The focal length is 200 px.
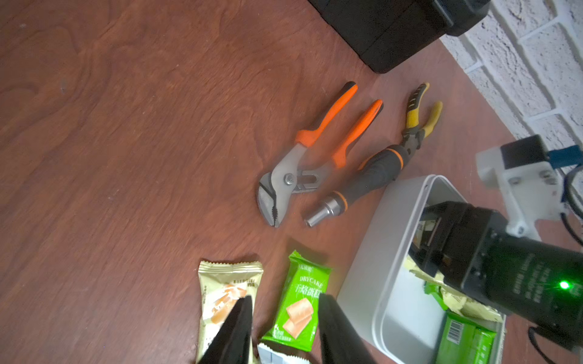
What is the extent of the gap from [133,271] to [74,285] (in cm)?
3.4

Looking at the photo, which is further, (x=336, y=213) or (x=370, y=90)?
(x=370, y=90)

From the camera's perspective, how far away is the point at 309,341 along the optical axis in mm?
192

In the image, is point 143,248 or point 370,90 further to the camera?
point 370,90

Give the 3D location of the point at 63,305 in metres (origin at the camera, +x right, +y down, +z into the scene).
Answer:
(-0.153, 0.076, 0.138)

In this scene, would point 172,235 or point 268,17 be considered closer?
point 172,235

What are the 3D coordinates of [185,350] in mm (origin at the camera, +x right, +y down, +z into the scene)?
(-82, 124, 163)

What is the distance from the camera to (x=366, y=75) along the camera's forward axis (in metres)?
0.281

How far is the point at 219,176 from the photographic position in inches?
7.41

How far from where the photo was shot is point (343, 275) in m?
0.230

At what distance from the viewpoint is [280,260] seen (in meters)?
0.203

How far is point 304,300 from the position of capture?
191 mm

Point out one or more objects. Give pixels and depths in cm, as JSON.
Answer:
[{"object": "pale packet", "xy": [221, 289], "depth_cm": 16.4}, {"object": "black screwdriver handle", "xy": [373, 176], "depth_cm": 22.6}, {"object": "green packet", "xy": [297, 299], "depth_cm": 18.8}]

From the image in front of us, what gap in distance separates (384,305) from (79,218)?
9.81 inches

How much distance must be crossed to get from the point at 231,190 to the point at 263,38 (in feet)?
0.528

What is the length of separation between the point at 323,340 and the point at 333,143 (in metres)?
0.199

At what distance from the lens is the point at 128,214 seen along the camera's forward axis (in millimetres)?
158

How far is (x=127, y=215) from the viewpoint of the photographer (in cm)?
15.7
